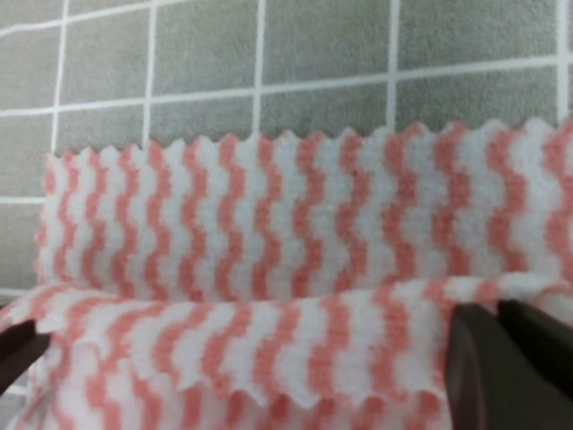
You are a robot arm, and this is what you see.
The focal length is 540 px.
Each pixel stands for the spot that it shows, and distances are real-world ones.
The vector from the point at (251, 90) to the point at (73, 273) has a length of 10.1 centimeters.
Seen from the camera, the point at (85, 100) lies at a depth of 22.7 centimeters.
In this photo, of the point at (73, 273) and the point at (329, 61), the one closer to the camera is the point at (329, 61).
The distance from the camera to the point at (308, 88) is 18.6 centimeters.
